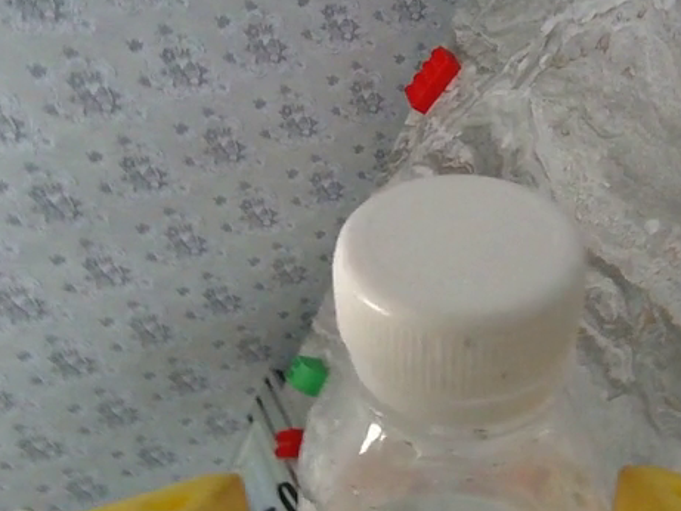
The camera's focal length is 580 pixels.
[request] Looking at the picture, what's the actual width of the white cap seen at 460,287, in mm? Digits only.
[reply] 35
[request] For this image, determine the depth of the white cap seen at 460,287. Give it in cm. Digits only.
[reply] 8
